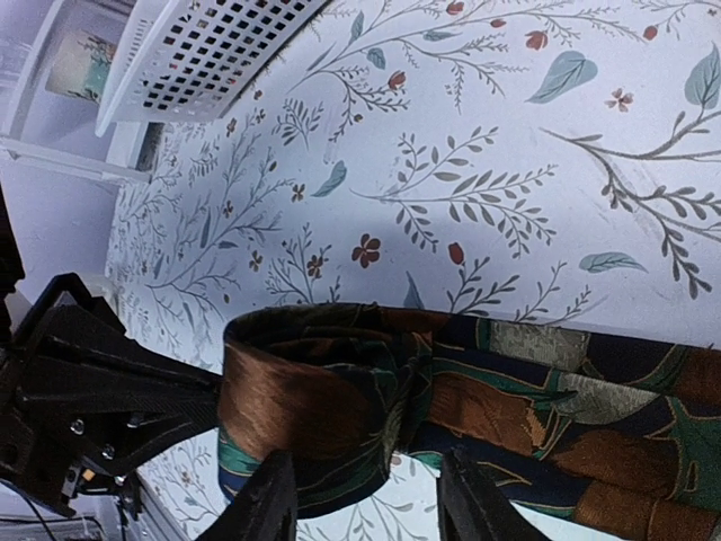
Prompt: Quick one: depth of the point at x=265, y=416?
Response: I'd say 9.6 centimeters.

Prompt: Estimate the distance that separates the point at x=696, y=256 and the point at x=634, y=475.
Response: Somewhere around 7.4 centimeters.

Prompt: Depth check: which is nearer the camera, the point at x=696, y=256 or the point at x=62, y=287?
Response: the point at x=696, y=256

